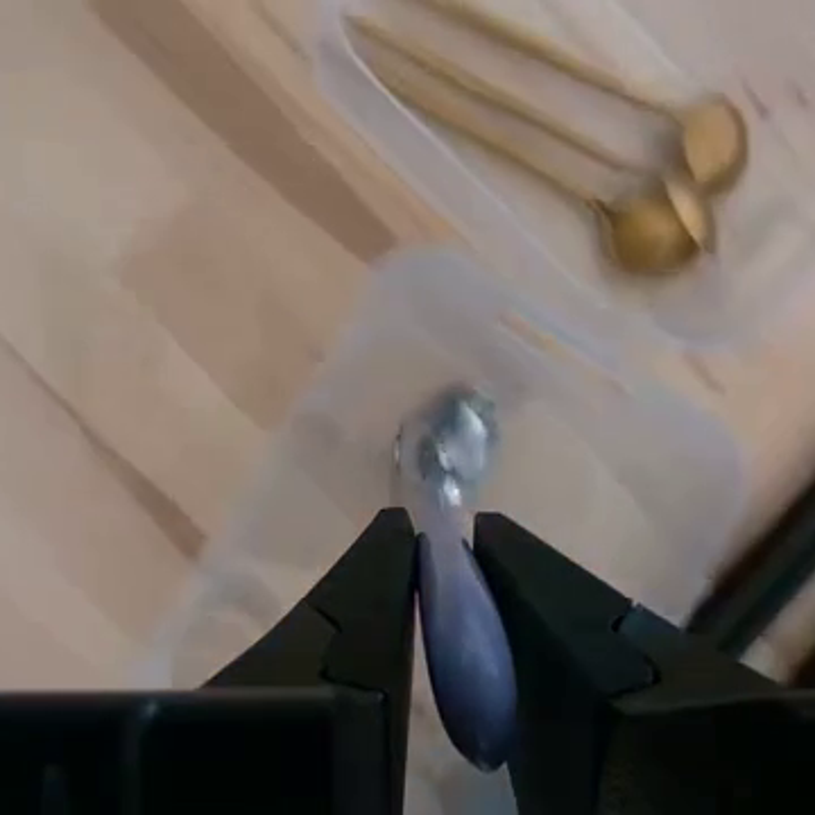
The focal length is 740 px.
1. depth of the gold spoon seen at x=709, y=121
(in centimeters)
around 30.5 cm
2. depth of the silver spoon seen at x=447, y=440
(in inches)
around 11.6 in
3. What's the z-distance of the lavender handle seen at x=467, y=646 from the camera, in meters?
around 0.080 m
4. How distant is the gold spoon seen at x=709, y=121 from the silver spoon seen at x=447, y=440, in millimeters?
around 173 mm
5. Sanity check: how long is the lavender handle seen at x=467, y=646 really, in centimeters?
around 3.3 cm
